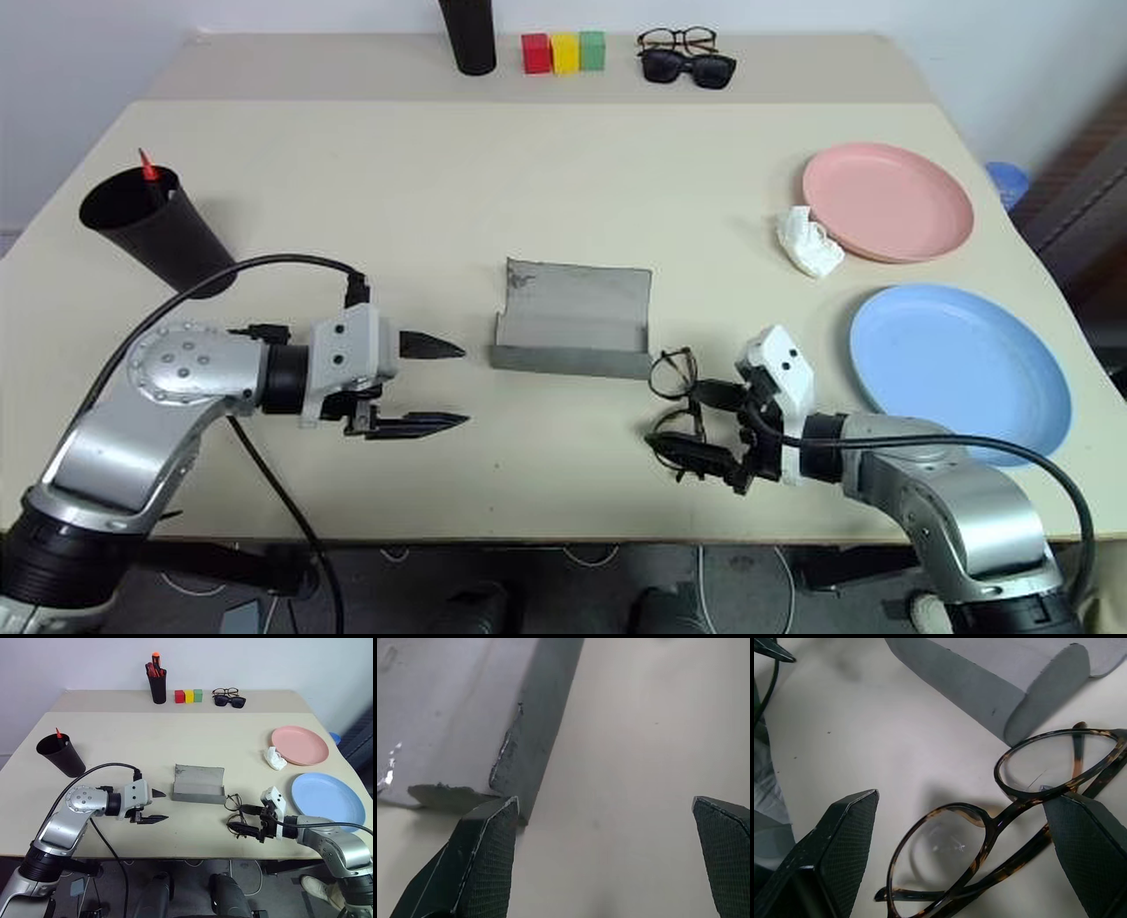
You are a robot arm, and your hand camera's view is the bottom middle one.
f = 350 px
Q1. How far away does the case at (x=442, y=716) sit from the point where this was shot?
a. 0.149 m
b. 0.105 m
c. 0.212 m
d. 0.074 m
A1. c

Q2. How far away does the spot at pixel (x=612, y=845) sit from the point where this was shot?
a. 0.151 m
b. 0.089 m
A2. a

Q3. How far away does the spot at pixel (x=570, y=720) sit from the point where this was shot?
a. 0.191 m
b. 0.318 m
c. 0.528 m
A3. a

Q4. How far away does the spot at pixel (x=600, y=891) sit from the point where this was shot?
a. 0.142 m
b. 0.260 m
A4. a

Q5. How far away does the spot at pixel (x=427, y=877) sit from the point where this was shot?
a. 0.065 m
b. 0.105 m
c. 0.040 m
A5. a

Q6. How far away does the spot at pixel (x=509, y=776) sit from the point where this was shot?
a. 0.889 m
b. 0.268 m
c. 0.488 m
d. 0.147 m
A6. d

